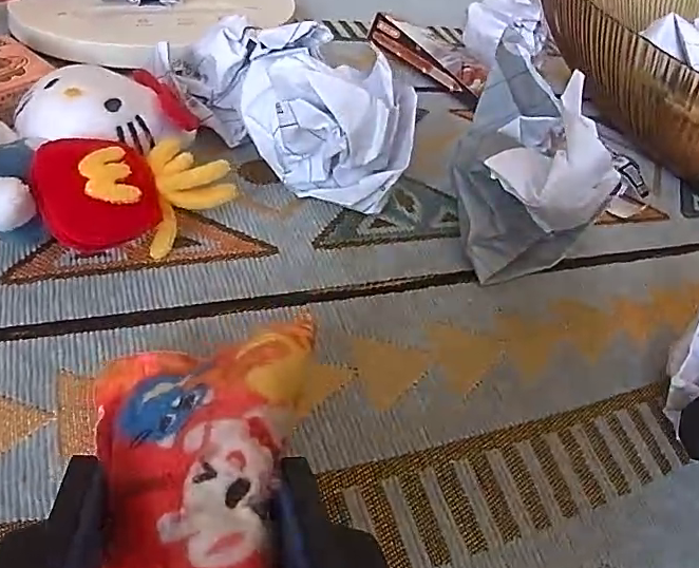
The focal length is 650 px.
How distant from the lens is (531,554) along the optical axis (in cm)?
14.7

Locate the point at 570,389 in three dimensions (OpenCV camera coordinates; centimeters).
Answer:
(7.0, 3.1, 19.2)

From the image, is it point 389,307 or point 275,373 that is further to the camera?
point 389,307

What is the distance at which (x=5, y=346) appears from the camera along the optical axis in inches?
6.07

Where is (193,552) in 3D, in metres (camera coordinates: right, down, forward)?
(-0.023, 0.042, 0.094)

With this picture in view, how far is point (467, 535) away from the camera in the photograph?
0.484 feet

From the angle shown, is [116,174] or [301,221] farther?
[301,221]

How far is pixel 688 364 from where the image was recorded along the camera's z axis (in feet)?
0.592

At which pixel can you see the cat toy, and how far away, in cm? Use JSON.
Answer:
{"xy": [76, 144], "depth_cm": 17.1}

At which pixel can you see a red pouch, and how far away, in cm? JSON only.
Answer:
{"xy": [197, 513], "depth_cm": 9.8}

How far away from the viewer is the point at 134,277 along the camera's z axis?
18.4cm

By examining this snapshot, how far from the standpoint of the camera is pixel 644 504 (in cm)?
16.6

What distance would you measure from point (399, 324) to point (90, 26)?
0.673 ft

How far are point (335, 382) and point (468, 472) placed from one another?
1.69 inches

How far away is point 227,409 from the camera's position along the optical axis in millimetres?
111

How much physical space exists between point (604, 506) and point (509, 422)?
1.45 inches

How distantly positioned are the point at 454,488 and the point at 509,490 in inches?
0.63

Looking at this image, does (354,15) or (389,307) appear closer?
(389,307)

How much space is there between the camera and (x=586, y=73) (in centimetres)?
30.9
